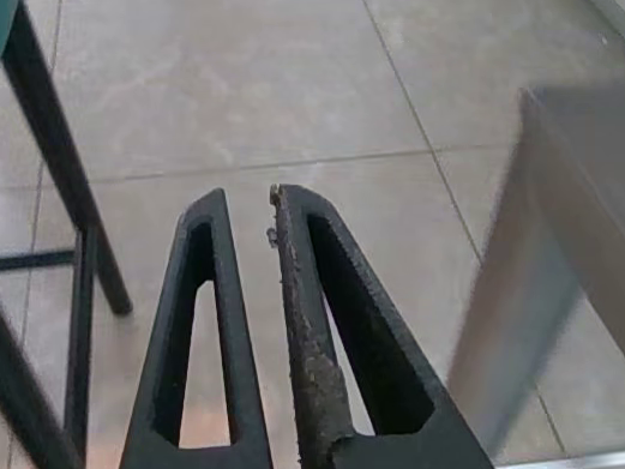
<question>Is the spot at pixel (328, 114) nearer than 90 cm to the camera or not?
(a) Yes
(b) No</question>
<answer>(b) No</answer>
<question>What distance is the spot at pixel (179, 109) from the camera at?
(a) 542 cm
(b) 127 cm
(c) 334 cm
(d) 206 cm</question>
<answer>(b) 127 cm</answer>
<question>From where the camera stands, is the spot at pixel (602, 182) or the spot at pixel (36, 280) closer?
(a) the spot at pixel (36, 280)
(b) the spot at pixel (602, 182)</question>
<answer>(b) the spot at pixel (602, 182)</answer>
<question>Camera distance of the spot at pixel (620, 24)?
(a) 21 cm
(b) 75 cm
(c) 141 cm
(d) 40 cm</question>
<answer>(c) 141 cm</answer>
